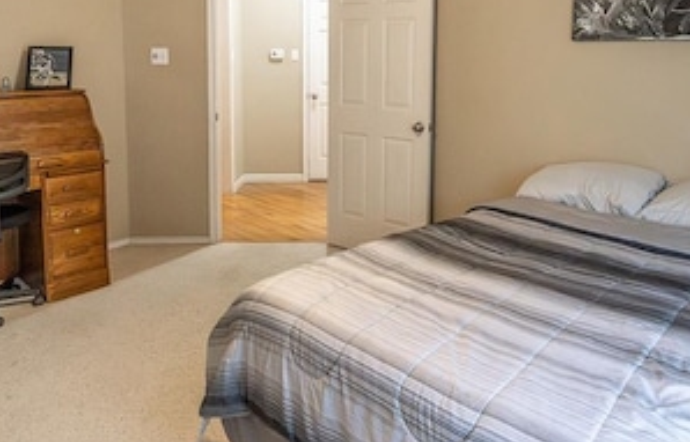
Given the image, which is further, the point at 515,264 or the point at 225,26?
the point at 225,26

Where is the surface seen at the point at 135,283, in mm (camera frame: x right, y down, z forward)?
(-1265, 370, 4156)

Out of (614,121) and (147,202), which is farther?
(147,202)

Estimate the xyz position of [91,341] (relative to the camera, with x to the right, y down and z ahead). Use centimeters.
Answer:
(-123, 58, 335)

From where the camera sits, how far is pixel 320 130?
731 centimetres

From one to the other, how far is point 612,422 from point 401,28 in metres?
3.37

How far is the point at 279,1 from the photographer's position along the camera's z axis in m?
6.94

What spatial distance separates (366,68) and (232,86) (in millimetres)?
2530

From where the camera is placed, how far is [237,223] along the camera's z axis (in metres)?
5.68

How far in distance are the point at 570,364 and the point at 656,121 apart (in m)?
2.16

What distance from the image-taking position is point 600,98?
355 centimetres

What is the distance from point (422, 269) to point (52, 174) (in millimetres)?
2379

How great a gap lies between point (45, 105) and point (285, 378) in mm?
2602

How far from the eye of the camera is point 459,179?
14.2ft

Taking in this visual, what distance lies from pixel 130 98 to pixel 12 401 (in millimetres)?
2537

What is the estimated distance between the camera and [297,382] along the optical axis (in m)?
1.86

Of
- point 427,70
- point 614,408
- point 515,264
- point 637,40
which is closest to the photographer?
point 614,408

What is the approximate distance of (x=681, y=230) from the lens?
2.76 m

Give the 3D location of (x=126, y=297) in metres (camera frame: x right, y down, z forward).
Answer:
(-1.25, 0.43, 3.92)

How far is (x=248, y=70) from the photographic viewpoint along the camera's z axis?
704cm

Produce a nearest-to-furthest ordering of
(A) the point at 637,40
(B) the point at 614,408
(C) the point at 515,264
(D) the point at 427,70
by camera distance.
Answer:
(B) the point at 614,408
(C) the point at 515,264
(A) the point at 637,40
(D) the point at 427,70

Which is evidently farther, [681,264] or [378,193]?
[378,193]

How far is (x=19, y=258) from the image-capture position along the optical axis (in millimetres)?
4086
